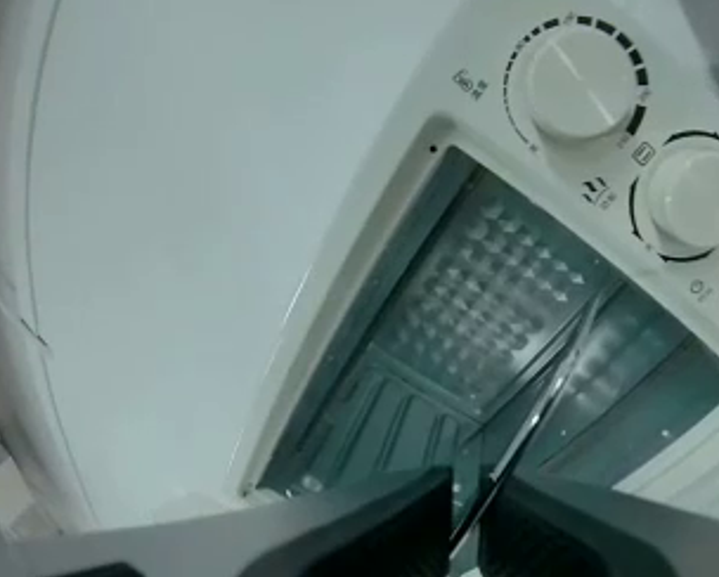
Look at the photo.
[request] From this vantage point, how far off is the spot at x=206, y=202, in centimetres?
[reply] About 71.9cm.
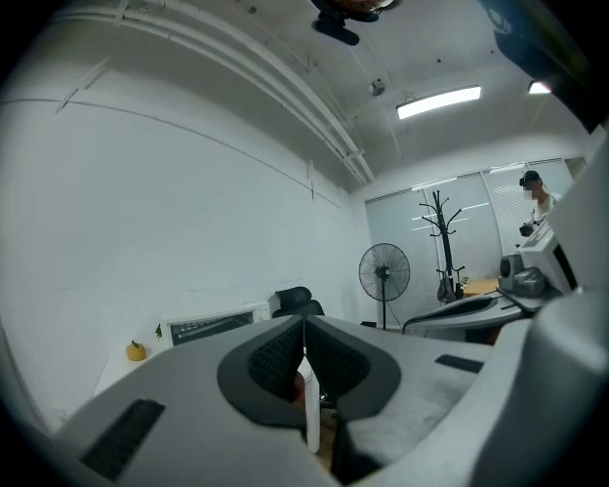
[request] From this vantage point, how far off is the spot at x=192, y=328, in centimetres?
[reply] About 54.9cm.
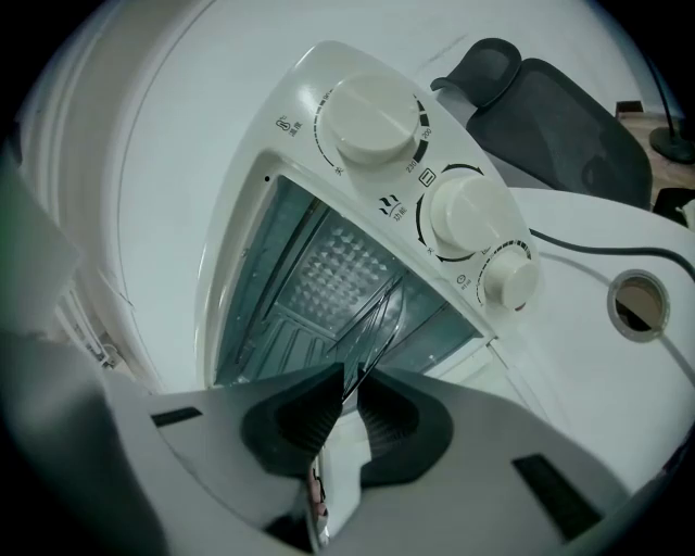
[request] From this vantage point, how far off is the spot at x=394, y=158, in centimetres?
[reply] About 6.4cm.
